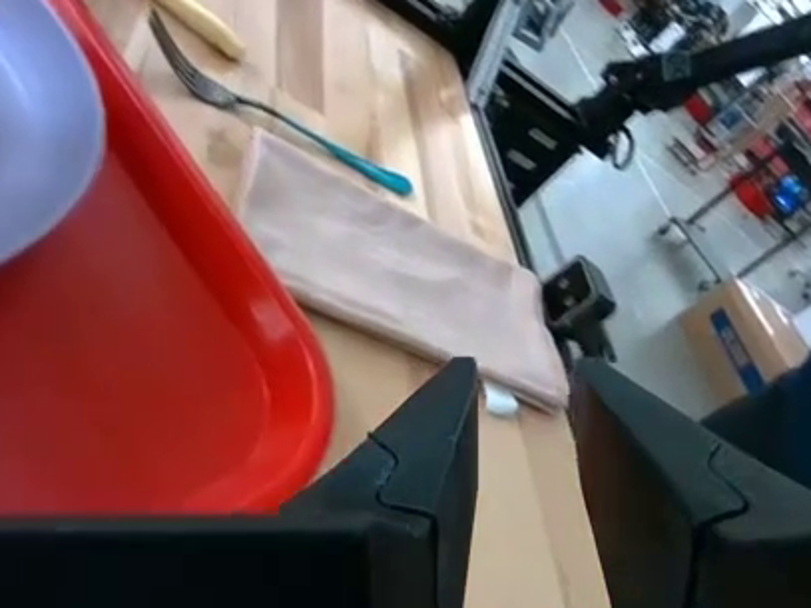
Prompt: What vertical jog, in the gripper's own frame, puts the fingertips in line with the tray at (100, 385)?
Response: 61 millimeters down.

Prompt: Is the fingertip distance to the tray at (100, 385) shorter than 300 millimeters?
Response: Yes.

